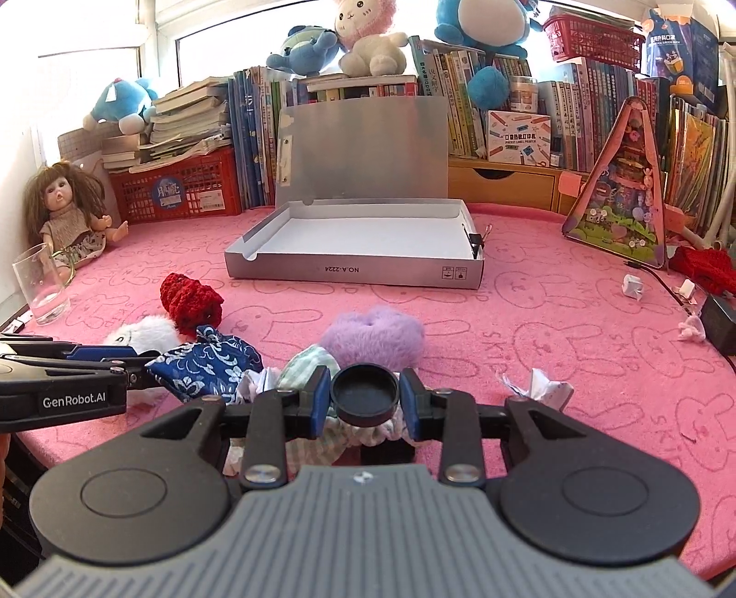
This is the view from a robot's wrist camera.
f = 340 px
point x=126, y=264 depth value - 18.8 inches
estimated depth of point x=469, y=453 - 2.5 inches
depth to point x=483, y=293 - 13.8 inches
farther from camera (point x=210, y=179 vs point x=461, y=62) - point x=210, y=179
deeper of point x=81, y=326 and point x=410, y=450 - point x=81, y=326
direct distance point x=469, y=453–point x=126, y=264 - 23.6 inches
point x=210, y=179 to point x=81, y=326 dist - 16.3 inches
